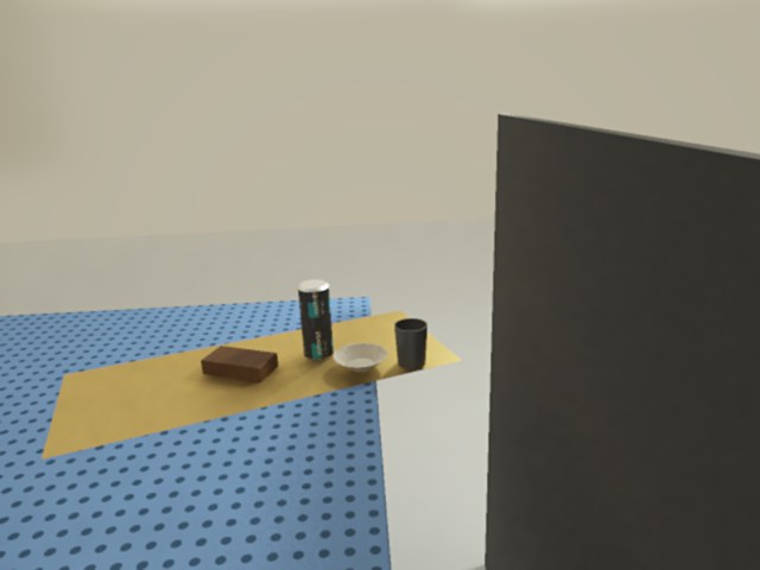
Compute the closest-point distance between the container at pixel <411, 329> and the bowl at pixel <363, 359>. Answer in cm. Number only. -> 1.5
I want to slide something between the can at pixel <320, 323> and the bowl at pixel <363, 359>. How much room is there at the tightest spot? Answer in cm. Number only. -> 2.2
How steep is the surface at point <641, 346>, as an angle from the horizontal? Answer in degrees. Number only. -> 90
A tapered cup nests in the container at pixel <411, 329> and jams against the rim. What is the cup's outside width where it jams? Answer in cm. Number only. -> 5.1
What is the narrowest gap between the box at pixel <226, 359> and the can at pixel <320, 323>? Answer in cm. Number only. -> 4.9
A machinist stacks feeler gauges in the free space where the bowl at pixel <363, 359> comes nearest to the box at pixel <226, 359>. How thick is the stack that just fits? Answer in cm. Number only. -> 9.8
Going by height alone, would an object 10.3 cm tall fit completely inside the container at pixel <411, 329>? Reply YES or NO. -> NO
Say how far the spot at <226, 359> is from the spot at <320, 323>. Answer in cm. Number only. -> 16.6
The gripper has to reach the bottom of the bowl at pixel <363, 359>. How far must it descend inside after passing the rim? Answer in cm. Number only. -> 1.8
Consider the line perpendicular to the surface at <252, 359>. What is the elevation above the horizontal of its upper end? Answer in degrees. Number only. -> 90
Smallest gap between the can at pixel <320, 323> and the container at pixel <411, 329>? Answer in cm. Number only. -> 11.3
